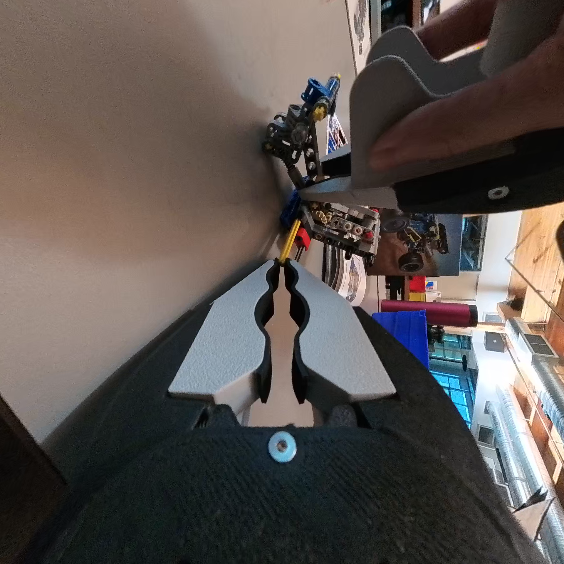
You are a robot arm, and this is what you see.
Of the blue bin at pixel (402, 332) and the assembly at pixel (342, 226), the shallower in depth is the assembly.
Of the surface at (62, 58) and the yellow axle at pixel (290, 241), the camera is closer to the surface at (62, 58).
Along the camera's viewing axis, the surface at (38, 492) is 6 centimetres out.
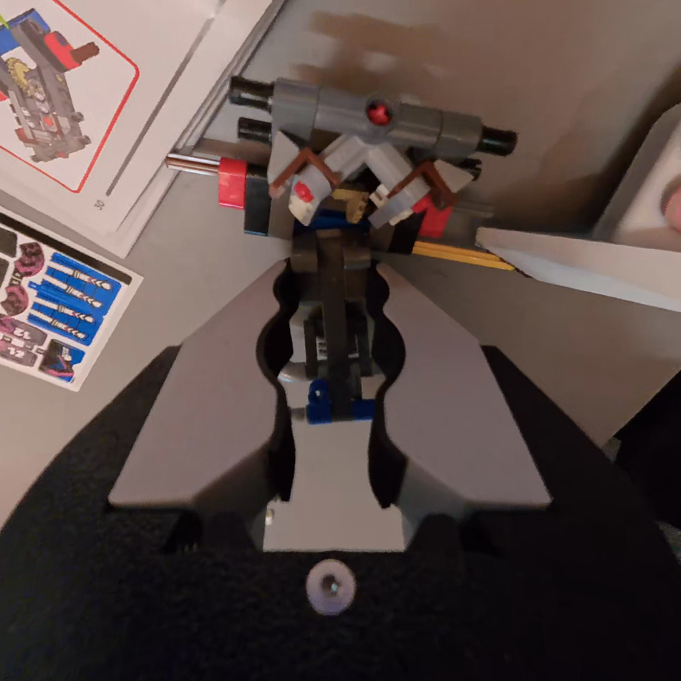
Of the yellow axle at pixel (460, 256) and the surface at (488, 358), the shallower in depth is the surface at (488, 358).
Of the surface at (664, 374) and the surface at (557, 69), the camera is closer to the surface at (557, 69).
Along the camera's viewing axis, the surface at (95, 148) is 11 centimetres out.
